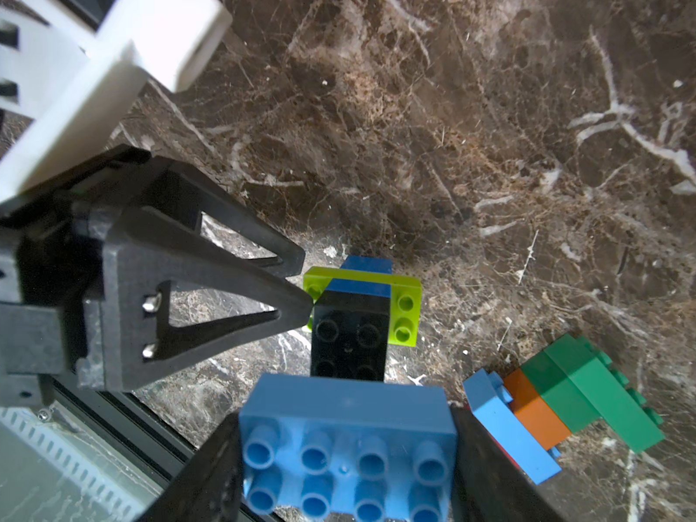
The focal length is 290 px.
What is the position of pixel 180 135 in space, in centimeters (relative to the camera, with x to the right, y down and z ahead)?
(-12.2, -8.5, 21.3)

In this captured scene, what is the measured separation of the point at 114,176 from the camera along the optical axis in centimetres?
11.7

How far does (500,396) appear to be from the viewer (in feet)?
0.617

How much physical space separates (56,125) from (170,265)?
0.161 ft

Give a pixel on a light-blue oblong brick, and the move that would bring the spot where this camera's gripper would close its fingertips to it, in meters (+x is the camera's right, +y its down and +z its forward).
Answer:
(348, 402), offset (0.000, -0.009, -0.003)

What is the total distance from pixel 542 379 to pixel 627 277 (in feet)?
0.271

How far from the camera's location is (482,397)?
0.633 feet

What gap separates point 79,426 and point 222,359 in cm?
17.2

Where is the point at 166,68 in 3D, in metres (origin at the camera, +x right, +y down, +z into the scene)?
(-0.056, -0.055, 0.090)

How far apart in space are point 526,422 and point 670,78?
0.205 metres

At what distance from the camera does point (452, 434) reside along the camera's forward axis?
0.271 ft

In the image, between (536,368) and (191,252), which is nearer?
(191,252)

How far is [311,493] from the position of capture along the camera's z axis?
82 mm

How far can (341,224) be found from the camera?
0.209 metres

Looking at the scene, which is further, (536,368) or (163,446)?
(163,446)

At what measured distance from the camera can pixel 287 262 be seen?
0.554 ft

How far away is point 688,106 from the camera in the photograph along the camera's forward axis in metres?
0.166

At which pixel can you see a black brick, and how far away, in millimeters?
(349, 334), 119 millimeters

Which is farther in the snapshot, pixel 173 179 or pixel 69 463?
pixel 69 463
